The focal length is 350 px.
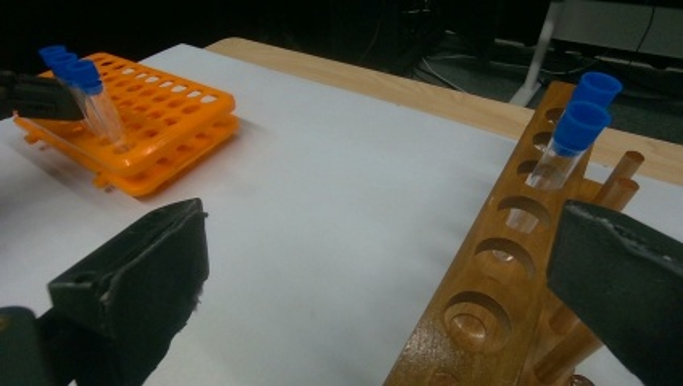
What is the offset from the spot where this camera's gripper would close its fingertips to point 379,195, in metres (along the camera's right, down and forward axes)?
(0.023, -0.004, 0.177)

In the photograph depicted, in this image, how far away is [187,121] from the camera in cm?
30.3

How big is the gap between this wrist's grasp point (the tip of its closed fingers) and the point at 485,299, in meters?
0.059

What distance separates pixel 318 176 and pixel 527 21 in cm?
198.7

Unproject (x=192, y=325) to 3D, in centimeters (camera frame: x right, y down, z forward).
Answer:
(-9.3, 8.4, 21.8)

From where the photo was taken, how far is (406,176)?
11.99 inches

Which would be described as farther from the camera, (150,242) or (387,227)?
(387,227)

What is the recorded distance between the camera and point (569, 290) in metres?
0.079

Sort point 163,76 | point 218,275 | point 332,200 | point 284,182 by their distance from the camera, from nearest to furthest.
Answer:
point 218,275
point 332,200
point 284,182
point 163,76

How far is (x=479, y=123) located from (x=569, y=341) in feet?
0.944

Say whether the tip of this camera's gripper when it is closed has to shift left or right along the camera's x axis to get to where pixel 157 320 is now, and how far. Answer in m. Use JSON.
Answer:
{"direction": "left", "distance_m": 0.043}

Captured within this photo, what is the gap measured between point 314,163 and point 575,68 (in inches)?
72.28

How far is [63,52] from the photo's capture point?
25.0 centimetres

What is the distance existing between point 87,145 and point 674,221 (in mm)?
453

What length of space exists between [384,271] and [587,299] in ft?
0.549

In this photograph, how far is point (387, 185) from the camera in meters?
0.297

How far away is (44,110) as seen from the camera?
263 millimetres

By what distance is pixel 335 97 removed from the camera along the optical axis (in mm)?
409

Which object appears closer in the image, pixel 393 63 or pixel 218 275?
pixel 218 275

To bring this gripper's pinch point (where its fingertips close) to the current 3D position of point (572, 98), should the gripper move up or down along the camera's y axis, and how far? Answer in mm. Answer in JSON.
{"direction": "up", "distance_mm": 51}

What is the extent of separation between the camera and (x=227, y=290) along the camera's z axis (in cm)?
23.4

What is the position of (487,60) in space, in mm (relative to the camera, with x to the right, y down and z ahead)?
(634, -574, 1509)

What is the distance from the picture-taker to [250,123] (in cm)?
38.1

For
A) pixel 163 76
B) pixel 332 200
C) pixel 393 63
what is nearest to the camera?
pixel 332 200

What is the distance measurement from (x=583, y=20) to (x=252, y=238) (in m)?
1.591

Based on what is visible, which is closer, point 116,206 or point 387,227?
point 387,227

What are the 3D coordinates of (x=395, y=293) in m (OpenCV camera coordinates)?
(0.035, 0.065, 0.225)
